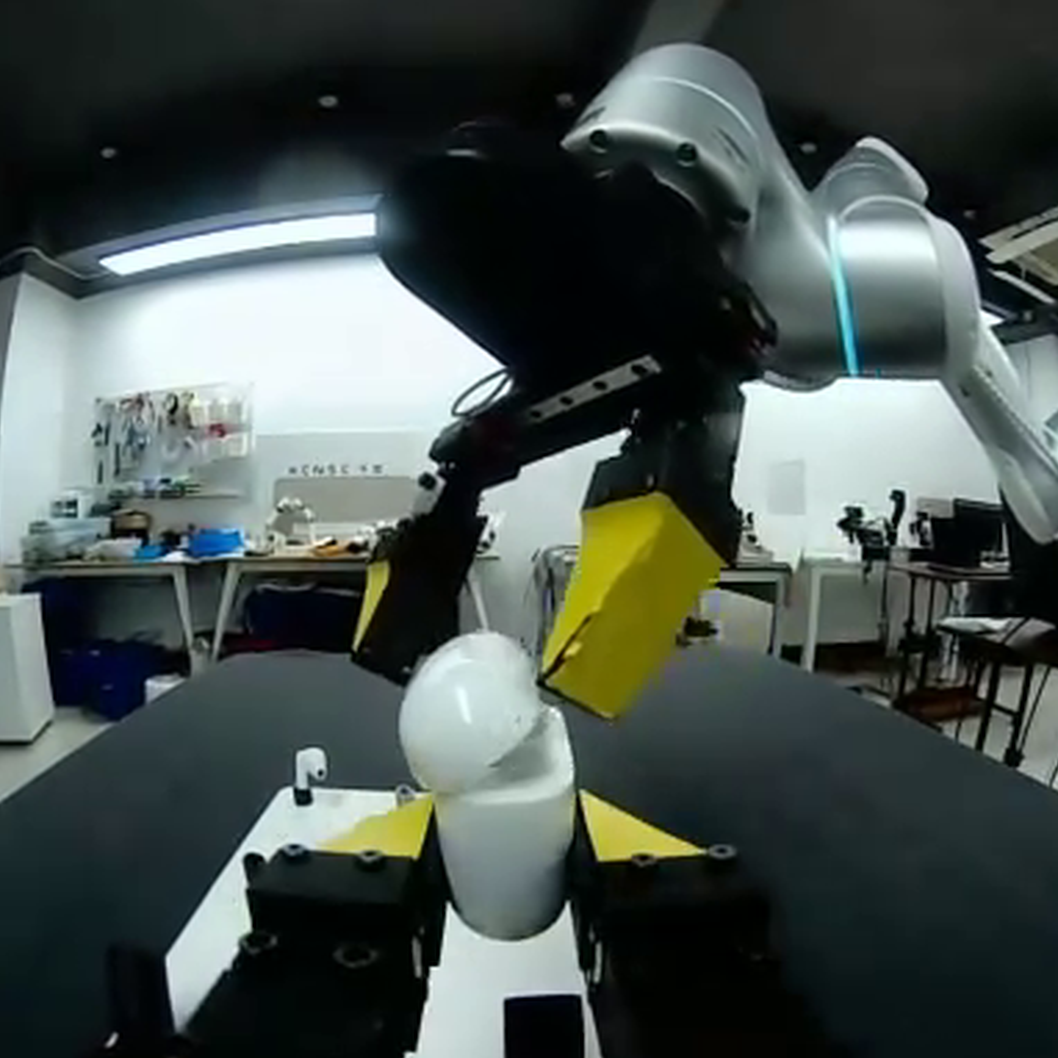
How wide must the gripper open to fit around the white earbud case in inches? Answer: 1.1
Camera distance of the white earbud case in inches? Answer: 3.8
